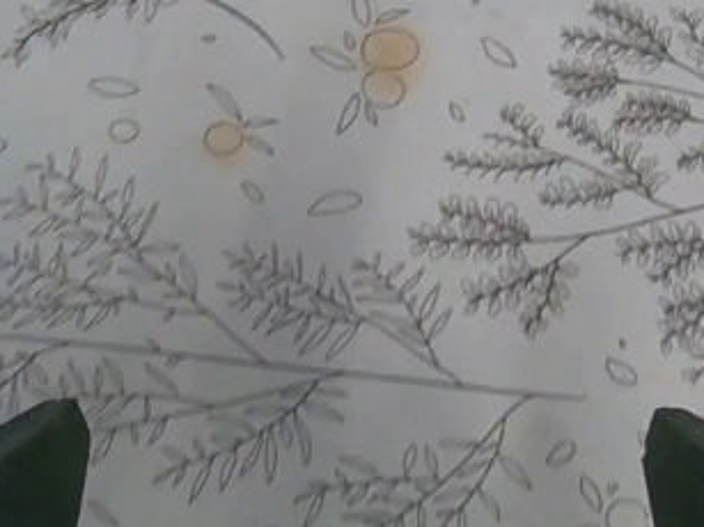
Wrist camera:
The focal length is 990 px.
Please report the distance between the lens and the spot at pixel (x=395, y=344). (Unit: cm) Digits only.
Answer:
20.1
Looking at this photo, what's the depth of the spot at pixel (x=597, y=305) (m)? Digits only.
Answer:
0.201
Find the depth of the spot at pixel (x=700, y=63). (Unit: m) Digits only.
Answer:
0.218
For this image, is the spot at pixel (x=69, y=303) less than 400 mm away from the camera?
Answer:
yes
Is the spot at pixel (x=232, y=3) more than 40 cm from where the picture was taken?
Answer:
no
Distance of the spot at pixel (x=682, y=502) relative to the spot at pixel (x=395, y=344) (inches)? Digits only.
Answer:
3.2
